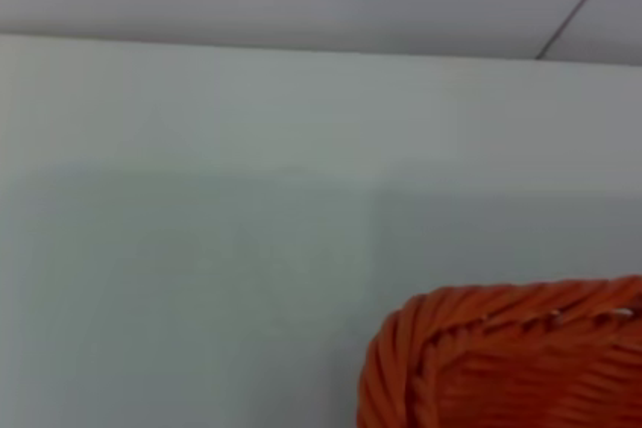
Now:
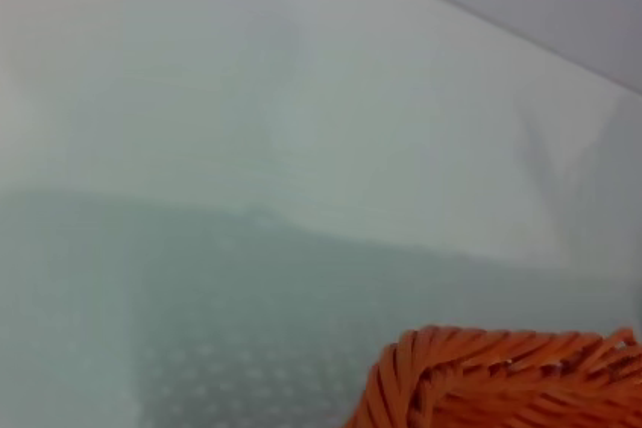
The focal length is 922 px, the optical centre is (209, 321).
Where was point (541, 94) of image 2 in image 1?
out of view
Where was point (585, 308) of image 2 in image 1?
out of view
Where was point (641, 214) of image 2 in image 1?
out of view
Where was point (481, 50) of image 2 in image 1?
out of view
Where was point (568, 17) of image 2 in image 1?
out of view
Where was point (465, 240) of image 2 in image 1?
out of view
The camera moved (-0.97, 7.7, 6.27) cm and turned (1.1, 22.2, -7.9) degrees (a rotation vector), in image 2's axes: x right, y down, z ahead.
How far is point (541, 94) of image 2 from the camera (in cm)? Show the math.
Match in image 1: out of view, so can't triangulate
Estimated depth ≈ 48.4 cm
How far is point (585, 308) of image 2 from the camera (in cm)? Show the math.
Match in image 1: out of view, so can't triangulate
Estimated depth ≈ 43.0 cm
